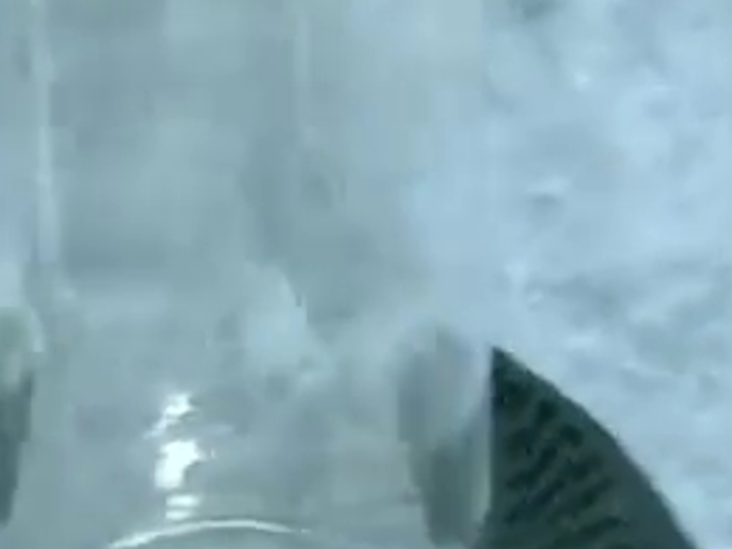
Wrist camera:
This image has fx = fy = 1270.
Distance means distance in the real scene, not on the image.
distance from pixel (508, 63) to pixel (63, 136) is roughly 40 millimetres
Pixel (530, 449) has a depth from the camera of 110 millimetres.
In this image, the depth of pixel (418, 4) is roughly 108 millimetres.
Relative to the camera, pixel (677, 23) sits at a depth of 111 millimetres.
